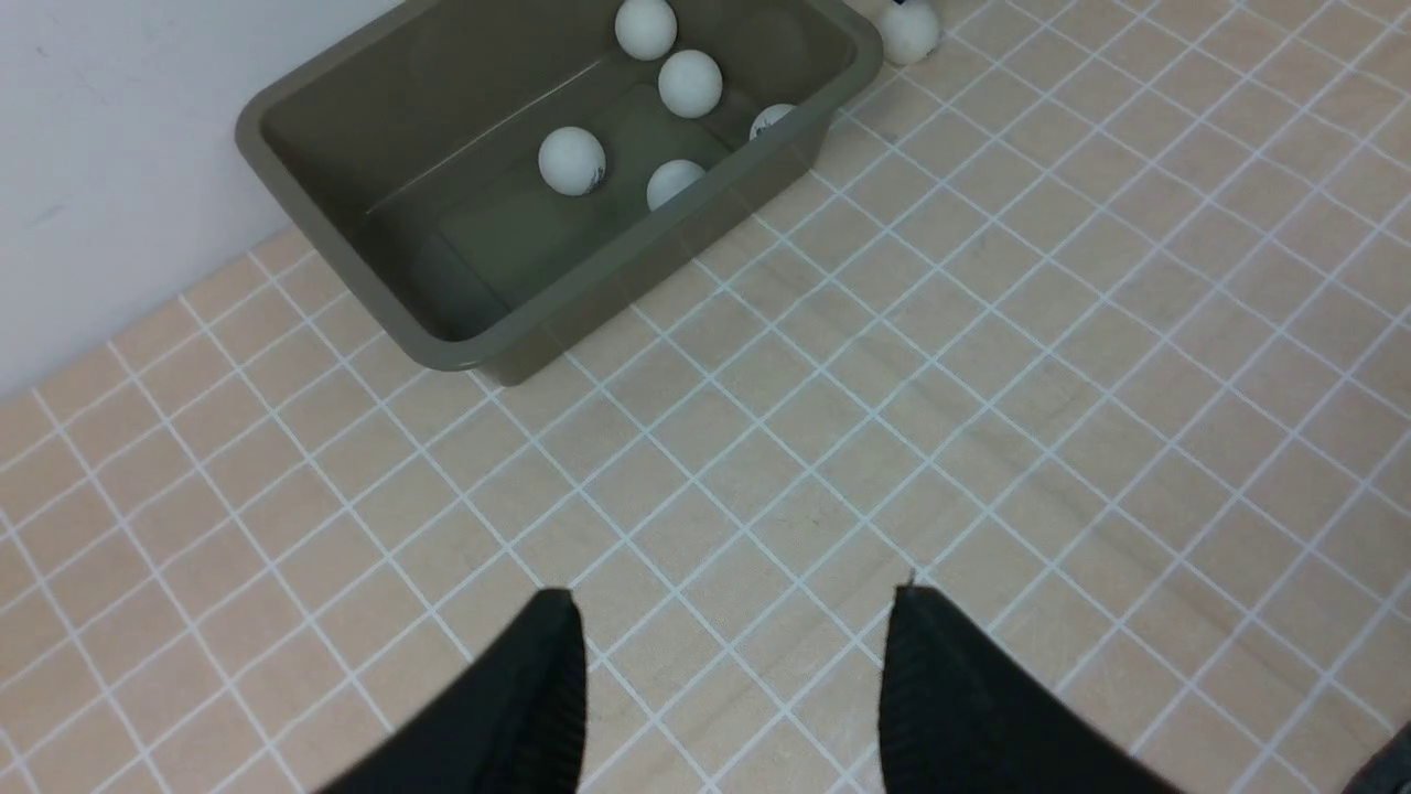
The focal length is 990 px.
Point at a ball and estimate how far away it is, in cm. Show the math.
Pixel: (688, 81)
Endpoints: (690, 50), (690, 118)
Apparent span = 118 - 50 = 68 px
Actual span ≈ 4.0 cm
Depth = focal length * actual span / apparent span = 990 * 4.0 / 68 = 58.2 cm
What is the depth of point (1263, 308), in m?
0.547
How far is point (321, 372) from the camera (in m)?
0.573
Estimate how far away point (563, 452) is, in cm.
53.7
